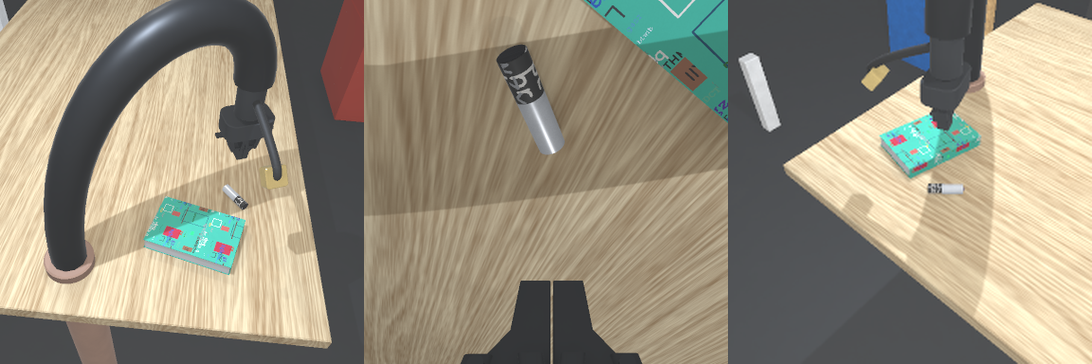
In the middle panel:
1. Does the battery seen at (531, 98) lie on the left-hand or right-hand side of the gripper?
Left, judging by the image.
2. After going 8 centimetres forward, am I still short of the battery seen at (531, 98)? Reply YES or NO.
YES.
